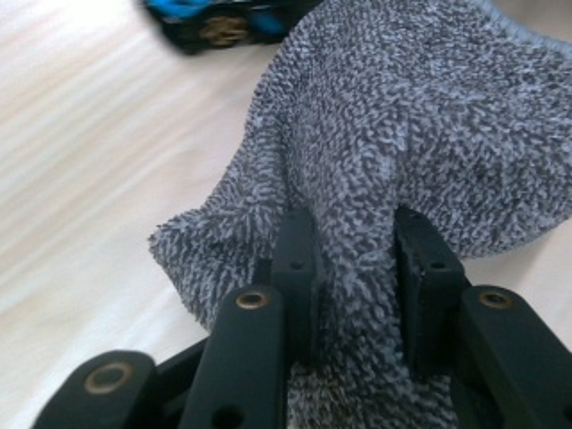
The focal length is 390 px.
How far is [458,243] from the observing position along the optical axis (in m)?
0.092

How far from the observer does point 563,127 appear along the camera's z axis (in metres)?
0.084

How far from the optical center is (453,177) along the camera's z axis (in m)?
0.086

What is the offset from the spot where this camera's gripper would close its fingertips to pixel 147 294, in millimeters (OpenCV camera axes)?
(-67, 21, 30)

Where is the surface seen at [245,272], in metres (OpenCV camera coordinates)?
(-0.009, 0.013, 0.090)

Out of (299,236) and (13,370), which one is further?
(13,370)

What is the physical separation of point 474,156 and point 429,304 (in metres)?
0.036

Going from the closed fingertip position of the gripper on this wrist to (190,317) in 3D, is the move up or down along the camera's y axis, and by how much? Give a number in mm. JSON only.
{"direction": "down", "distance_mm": 29}

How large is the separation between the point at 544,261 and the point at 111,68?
19.8 centimetres

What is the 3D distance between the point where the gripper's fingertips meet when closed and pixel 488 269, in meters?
0.075

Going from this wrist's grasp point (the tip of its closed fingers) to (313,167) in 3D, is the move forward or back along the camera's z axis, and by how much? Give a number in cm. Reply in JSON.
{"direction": "back", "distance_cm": 2.0}

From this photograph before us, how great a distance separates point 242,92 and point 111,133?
55 millimetres

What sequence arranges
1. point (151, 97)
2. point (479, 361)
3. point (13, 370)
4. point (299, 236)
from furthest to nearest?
point (151, 97) → point (13, 370) → point (299, 236) → point (479, 361)

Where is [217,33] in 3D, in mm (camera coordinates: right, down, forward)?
(-28, -75, 163)

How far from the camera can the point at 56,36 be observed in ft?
0.562

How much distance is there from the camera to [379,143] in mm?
83

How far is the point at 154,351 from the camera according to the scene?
0.451ft

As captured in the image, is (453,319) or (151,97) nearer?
(453,319)

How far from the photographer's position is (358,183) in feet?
0.268

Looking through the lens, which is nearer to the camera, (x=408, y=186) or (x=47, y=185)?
(x=408, y=186)

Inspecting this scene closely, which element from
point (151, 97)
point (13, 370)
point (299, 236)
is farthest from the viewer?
point (151, 97)

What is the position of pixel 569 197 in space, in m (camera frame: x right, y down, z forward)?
(0.065, -0.004, 0.084)

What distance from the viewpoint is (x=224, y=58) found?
0.564 feet

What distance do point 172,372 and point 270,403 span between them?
0.022 meters

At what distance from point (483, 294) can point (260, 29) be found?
0.143 m

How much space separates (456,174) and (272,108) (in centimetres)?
5.3

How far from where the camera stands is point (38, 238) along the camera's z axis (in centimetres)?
14.7
